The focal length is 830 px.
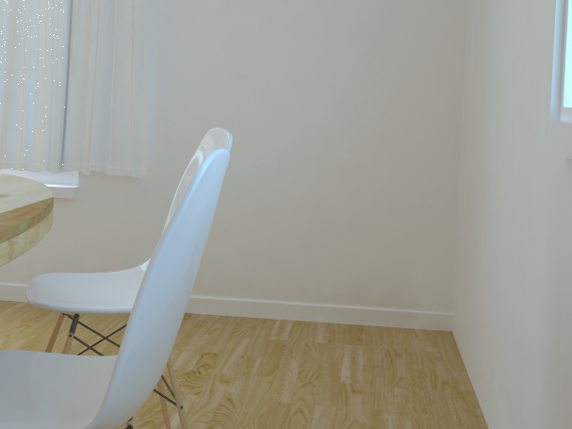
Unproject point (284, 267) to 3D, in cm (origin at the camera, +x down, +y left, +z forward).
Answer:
(23, 1, 376)

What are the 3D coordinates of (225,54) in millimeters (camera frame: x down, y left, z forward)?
(-711, 268, 3654)

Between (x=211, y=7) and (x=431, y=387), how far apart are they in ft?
6.06

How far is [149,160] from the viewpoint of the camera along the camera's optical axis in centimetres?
375

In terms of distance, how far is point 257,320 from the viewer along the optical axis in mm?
3758

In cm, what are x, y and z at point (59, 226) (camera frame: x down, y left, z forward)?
(6, 104, 383)

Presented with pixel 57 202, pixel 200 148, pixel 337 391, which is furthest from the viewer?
pixel 57 202

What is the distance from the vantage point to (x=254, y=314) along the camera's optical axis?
3.79 m

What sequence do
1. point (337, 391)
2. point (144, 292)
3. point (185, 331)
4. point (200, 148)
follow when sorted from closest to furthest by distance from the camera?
point (144, 292), point (200, 148), point (337, 391), point (185, 331)

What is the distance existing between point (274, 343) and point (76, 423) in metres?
2.07

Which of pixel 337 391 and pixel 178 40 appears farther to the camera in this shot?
pixel 178 40

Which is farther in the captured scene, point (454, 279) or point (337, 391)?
point (454, 279)

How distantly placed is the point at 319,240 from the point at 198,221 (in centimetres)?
244

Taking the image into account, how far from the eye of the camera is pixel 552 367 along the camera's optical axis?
5.99 ft

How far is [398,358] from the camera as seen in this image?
330 cm

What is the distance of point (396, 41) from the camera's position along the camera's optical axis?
358 centimetres

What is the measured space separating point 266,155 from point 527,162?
1711mm

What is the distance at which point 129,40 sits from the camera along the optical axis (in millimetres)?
3623

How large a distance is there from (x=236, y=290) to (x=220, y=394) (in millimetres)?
996

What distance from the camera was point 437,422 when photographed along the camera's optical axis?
268 centimetres

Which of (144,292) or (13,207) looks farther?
(13,207)

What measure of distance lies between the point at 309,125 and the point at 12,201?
75.9 inches

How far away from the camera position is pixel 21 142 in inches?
144
